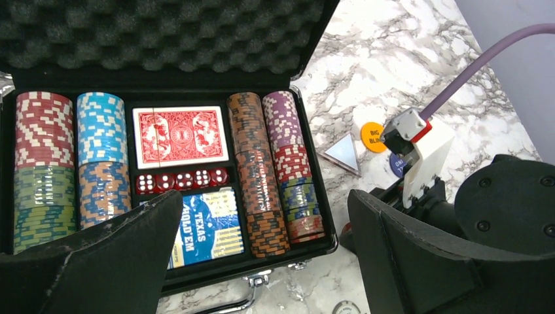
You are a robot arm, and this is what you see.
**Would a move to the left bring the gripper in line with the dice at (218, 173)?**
Yes.

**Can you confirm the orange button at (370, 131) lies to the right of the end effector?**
Yes.

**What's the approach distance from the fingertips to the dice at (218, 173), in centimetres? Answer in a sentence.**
Along the gripper's pointing direction, the dice at (218, 173) lies ahead of the fingertips by 10.0 cm.

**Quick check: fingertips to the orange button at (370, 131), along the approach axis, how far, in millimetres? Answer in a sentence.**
Projected onto the approach axis, the distance from the fingertips to the orange button at (370, 131) comes to 224 mm.

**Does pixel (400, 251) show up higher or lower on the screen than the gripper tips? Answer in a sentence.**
Pixel (400, 251) is lower in the photo.

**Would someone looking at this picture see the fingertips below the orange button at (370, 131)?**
Yes.

